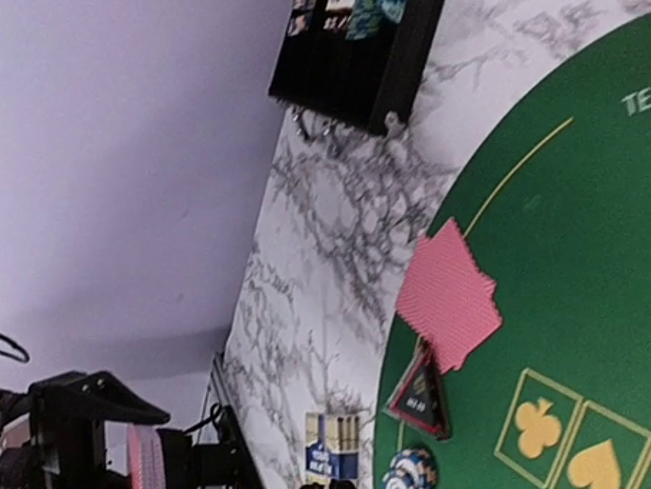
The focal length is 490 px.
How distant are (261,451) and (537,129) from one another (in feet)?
1.66

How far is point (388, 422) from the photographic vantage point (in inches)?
14.27

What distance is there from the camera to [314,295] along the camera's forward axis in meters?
0.51

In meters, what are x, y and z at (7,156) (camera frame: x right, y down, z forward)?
(-0.434, -0.123, 0.573)

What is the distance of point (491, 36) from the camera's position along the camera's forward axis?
31.5 centimetres

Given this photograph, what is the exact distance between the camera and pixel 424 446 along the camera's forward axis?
32.1 centimetres

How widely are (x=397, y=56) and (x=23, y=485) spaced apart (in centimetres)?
40.3

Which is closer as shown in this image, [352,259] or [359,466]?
[359,466]

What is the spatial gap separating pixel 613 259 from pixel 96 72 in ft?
2.04

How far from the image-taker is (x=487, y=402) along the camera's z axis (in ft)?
0.91

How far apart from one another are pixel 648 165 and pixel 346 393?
315mm

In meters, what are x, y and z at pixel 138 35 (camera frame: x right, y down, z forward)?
(-0.247, -0.278, 0.581)

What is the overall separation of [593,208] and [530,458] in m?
0.14

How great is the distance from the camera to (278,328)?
1.924 feet

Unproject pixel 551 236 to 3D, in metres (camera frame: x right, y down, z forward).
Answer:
(0.125, -0.005, 0.253)

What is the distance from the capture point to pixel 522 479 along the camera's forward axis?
0.792ft

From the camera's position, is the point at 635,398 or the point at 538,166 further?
the point at 538,166

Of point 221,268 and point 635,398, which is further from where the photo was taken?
point 221,268

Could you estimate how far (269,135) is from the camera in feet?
2.32

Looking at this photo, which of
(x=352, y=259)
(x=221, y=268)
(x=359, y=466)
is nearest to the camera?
(x=359, y=466)

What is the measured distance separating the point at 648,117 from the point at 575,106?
4.9cm

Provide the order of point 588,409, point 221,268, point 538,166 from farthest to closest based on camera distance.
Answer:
point 221,268 > point 538,166 > point 588,409

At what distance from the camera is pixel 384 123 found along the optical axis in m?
0.39
